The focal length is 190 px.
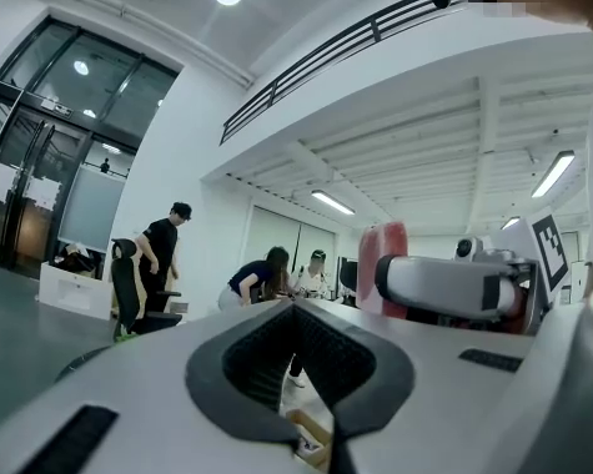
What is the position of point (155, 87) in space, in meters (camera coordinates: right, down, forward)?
(-2.916, -2.953, 2.521)

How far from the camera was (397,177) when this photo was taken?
8.413 feet

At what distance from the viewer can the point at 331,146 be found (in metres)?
2.08

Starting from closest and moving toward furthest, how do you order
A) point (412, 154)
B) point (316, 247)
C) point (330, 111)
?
point (330, 111), point (412, 154), point (316, 247)

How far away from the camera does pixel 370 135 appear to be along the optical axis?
1.76 m

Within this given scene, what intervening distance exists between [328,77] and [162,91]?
3.74m

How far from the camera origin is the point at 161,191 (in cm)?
269.1

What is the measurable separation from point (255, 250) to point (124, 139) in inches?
136.31

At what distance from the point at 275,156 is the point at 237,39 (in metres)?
3.09

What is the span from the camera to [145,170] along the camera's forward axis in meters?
2.46

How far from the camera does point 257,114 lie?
2408mm

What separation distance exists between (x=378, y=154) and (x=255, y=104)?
7.008ft

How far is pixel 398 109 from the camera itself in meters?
1.32

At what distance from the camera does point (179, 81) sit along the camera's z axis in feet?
8.40

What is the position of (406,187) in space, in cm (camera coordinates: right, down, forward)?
(187.1, -79.1, 285.3)

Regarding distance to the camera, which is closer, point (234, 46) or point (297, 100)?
point (297, 100)

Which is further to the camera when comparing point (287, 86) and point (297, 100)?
point (287, 86)

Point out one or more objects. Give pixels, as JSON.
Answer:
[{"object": "meat", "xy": [367, 283]}]
